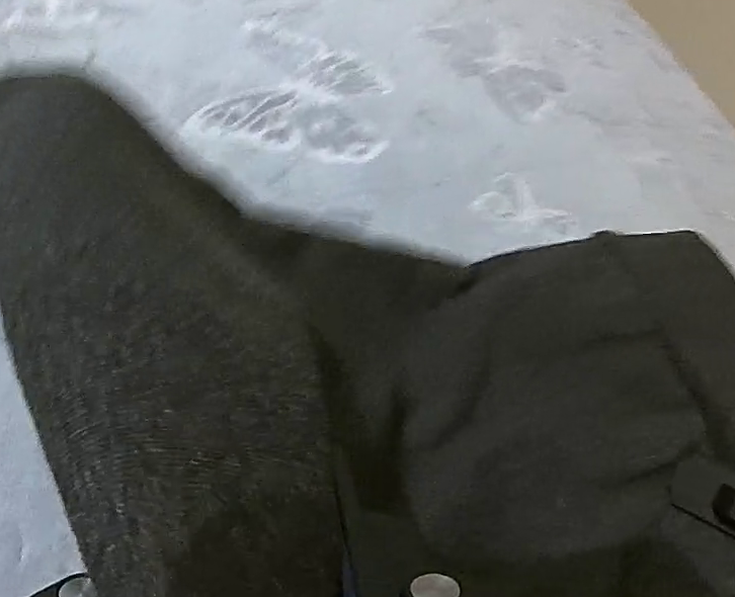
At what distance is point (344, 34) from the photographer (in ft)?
1.343

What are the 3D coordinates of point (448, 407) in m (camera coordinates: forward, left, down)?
(0.213, -0.028, 0.037)

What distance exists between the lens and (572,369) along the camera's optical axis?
226 millimetres

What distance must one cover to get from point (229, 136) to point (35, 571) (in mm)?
222

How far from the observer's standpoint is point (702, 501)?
18.6cm

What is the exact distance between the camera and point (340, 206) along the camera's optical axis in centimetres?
30.1

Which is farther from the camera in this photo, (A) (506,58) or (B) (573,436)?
(A) (506,58)

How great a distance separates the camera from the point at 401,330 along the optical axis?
0.756 feet

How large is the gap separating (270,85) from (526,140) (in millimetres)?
179

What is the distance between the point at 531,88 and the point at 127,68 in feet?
1.006

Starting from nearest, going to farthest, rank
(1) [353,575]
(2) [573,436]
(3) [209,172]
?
(1) [353,575], (2) [573,436], (3) [209,172]

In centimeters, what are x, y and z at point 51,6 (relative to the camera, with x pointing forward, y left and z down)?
(32.2, 18.7, -18.3)

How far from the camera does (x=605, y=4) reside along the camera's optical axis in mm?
757

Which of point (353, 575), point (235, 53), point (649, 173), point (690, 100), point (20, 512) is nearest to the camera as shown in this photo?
point (353, 575)

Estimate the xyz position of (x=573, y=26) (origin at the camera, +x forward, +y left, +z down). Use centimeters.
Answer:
(61.9, -23.4, -29.3)

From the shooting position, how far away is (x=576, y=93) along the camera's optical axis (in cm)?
49.9

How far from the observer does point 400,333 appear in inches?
9.03

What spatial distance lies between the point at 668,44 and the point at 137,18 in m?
2.165

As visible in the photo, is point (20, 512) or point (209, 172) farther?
point (209, 172)

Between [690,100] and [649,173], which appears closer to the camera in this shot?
[649,173]

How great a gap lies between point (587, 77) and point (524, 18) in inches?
3.58

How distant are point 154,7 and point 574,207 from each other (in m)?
0.294

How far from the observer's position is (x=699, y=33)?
1.820m
